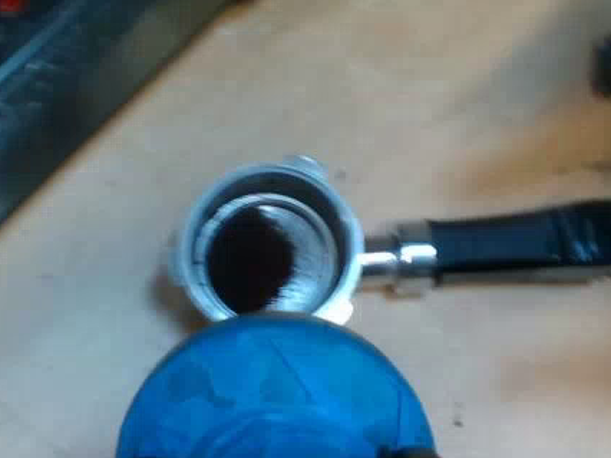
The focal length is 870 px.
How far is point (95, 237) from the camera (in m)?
0.323
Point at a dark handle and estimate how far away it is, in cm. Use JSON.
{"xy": [583, 237], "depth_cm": 31.1}
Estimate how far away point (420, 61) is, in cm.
36.2
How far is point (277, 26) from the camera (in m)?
0.360
